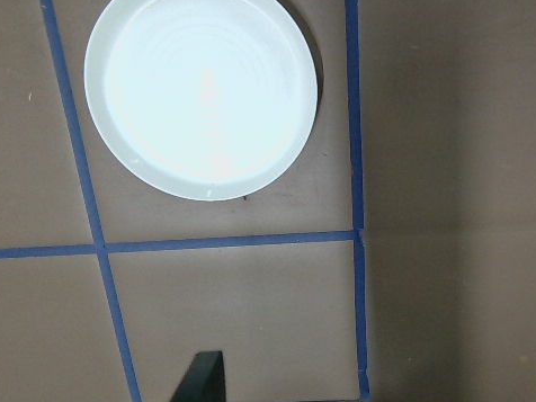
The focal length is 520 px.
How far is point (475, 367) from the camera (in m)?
0.527
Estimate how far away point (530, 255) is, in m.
0.483
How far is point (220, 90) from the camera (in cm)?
42.8
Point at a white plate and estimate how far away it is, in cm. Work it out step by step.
Location: (199, 77)
Endpoints: (85, 83), (315, 83)
Span in the image = 315 - 85 = 230 px
Physical span ≈ 18.6 cm
Distance = focal length * physical span / span in the image = 520 * 18.6 / 230 = 42.1 cm
